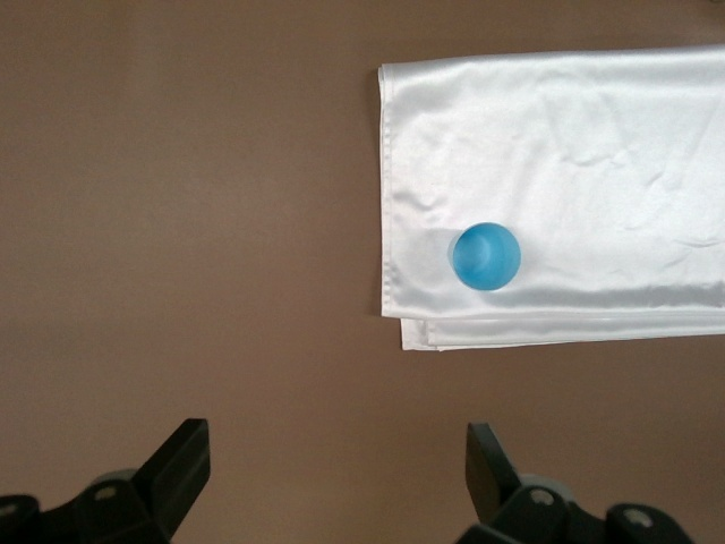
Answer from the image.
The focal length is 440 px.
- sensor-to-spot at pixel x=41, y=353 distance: 580 millimetres
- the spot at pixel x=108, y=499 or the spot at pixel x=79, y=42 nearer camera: the spot at pixel x=108, y=499
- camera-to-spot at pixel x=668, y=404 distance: 578 millimetres
